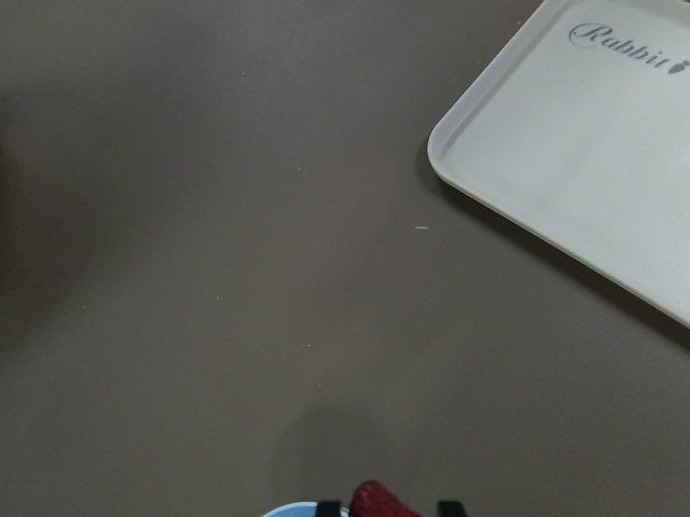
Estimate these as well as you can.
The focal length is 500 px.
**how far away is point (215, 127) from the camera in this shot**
42.8 centimetres.

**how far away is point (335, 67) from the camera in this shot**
42.7 centimetres.

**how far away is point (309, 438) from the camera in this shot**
31.7 centimetres.

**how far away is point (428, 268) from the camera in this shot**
34.4 centimetres.

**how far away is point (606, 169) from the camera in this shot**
34.4 centimetres.

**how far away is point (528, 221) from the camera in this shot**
33.4 centimetres.

